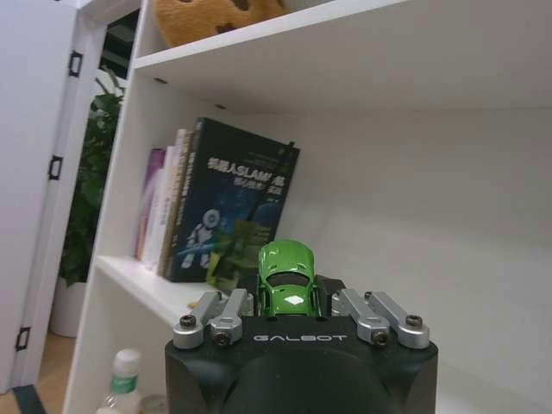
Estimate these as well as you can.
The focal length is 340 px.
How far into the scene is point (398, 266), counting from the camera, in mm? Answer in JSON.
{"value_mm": 482}

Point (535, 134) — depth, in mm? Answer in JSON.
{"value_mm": 382}

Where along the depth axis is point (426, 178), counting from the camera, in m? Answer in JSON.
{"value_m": 0.465}

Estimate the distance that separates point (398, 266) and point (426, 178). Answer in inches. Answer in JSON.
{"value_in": 5.2}

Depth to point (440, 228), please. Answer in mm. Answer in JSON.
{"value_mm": 447}

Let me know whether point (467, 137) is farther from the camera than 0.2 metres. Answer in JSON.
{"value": true}

